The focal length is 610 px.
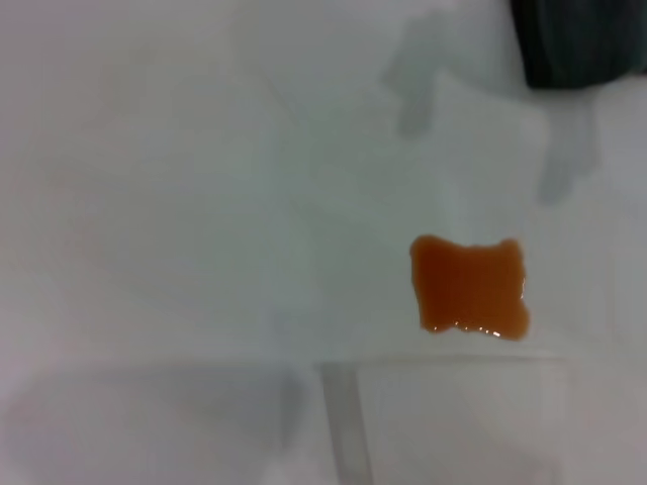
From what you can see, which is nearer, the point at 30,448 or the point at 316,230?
the point at 30,448

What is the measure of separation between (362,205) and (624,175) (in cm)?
12.7

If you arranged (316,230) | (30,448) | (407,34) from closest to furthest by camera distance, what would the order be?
1. (30,448)
2. (316,230)
3. (407,34)

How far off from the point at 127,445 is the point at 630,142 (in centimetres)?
26.4

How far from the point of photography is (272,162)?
11.13 inches

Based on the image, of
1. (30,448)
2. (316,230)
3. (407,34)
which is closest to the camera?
(30,448)

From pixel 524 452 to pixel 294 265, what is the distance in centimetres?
11.8

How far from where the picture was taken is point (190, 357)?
247mm

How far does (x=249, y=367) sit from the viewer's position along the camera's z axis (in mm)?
247

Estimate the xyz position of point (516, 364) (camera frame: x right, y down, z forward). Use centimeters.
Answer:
(8.2, 4.9, 25.6)

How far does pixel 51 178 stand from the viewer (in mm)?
272

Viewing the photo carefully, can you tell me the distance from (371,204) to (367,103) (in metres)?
0.054

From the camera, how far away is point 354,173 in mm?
284

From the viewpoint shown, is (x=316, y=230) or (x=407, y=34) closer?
(x=316, y=230)

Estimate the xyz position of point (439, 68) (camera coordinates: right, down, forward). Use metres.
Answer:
(0.061, -0.089, 0.310)

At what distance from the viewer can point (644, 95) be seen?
1.026 ft

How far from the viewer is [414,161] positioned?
0.289m

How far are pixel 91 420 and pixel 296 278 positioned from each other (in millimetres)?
97

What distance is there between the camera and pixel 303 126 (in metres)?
0.291

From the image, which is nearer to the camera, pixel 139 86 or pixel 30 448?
pixel 30 448

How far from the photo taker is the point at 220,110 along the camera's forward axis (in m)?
0.291

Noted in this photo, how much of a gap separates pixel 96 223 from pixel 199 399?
0.289 ft

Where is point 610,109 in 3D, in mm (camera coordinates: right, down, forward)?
(145, -67, 308)
